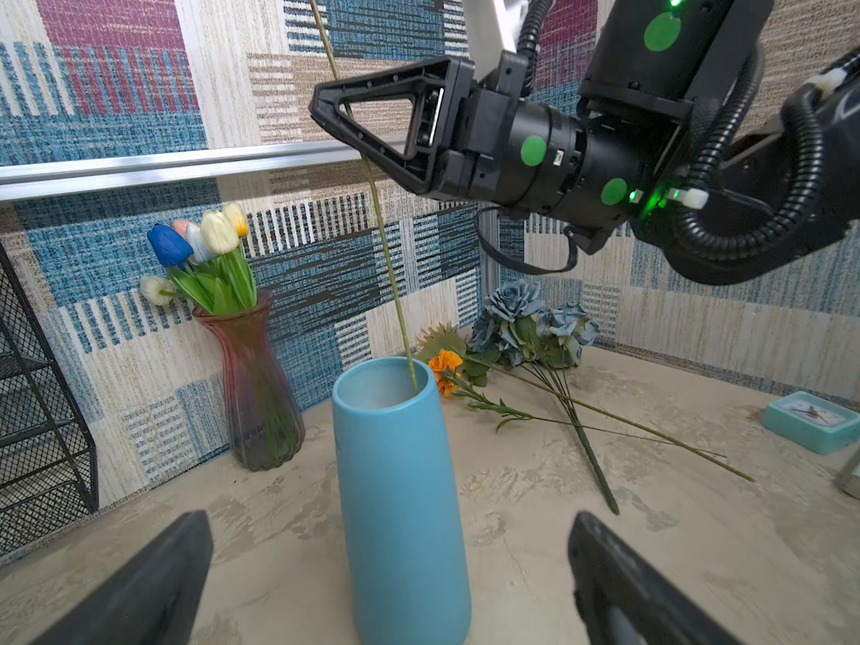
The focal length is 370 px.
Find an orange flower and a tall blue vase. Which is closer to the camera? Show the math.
Orange flower: pixel (445, 365), depth ≈ 61.3 cm
Tall blue vase: pixel (401, 504), depth ≈ 23.3 cm
Comparison: 23.3 < 61.3
Answer: tall blue vase
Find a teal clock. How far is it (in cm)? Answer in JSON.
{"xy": [813, 421], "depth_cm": 42.8}
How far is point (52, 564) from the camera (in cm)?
41.9
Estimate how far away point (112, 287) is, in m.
0.474
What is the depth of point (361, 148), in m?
0.217
